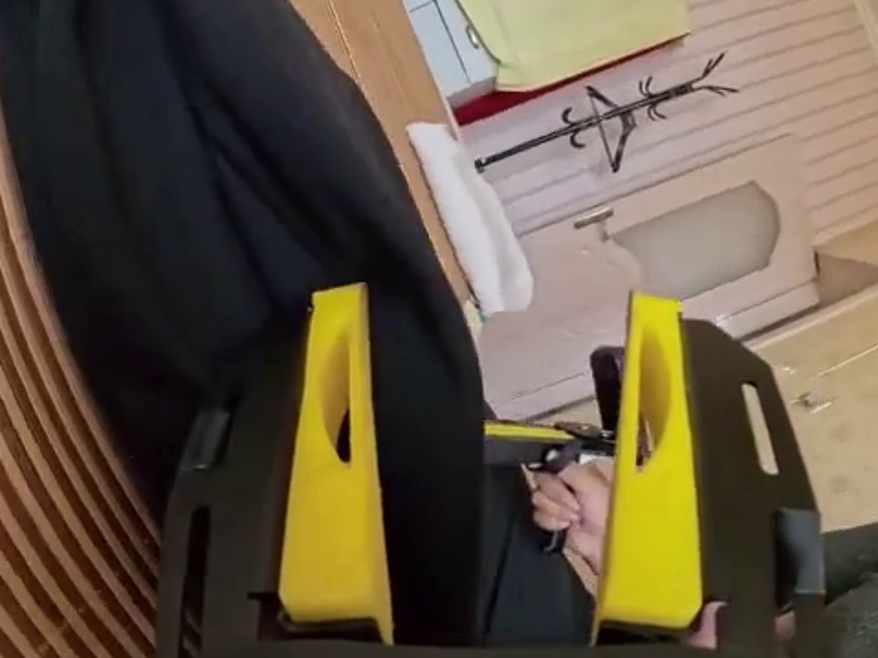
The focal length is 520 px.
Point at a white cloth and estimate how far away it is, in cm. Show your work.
Location: (475, 219)
Endpoints: (436, 125), (514, 311)
Span in the image = sqrt((514 - 436)^2 + (311 - 125)^2) = 202 px
True span ≈ 38.9 cm
Depth = focal length * true span / span in the image = 520 * 38.9 / 202 = 100.1 cm
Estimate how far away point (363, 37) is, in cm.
83.7
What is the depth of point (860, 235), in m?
2.920
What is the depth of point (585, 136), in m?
2.860
